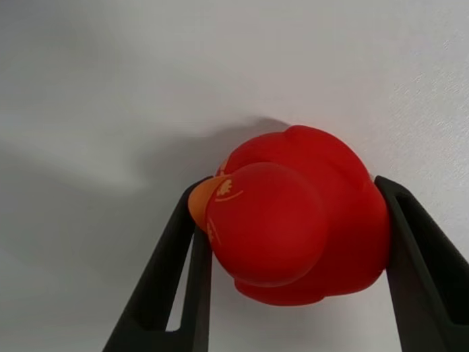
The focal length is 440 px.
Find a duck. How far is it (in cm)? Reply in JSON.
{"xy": [288, 209], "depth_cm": 10.2}
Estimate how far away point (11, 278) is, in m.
0.139
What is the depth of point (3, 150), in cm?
13.0
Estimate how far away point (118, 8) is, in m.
0.121
